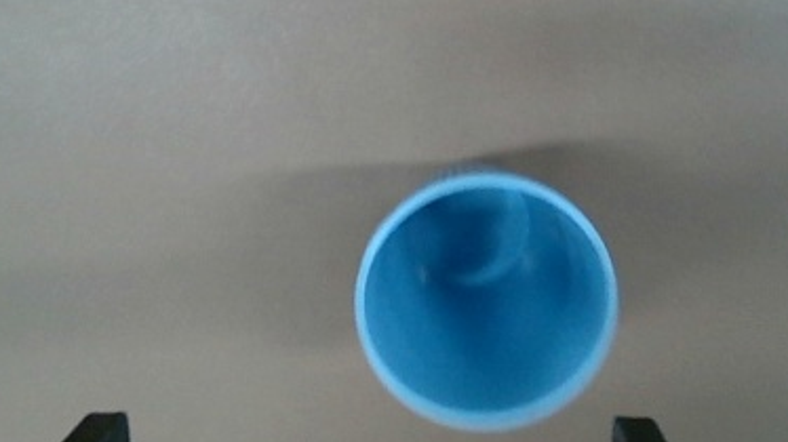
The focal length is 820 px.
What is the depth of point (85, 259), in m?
0.36
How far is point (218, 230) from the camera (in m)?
0.35
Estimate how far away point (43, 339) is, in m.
0.36
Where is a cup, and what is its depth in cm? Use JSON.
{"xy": [487, 278], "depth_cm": 35.8}
